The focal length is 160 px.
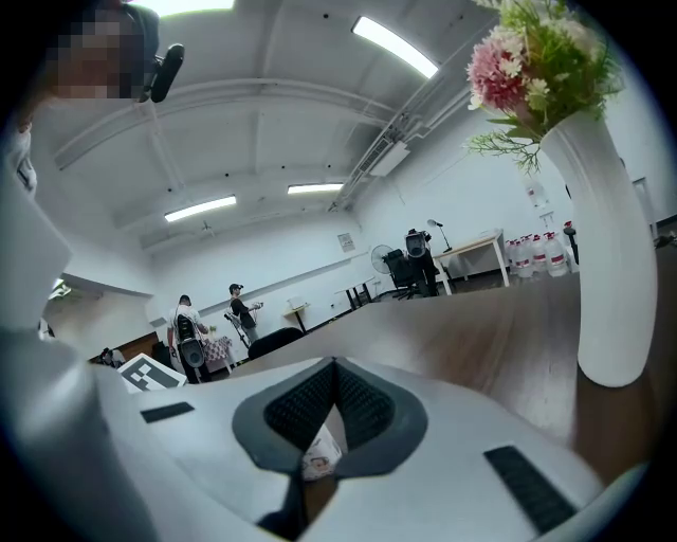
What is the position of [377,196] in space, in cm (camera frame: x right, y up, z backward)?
(96.6, 198.9, -365.7)

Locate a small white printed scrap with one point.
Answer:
(317,456)

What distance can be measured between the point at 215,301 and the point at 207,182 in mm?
2300

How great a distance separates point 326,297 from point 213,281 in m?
2.61

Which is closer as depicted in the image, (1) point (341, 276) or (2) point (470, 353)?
(2) point (470, 353)

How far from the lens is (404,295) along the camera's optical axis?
10.327ft

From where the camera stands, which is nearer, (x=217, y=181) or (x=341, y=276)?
(x=217, y=181)

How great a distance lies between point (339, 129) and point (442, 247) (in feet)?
9.36

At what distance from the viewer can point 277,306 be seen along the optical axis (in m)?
3.43

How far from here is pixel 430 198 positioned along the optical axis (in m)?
2.63

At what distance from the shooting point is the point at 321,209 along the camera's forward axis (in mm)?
4106

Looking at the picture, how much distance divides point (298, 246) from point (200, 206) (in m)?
2.27

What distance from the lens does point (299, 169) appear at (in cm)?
281.1

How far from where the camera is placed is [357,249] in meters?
4.45

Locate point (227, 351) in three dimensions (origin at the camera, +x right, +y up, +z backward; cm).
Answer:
(-229.5, -156.9, -277.1)

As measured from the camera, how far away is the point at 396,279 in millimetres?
3133

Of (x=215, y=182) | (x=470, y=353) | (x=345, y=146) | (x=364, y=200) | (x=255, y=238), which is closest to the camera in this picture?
(x=470, y=353)

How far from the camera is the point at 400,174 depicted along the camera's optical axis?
2944 millimetres
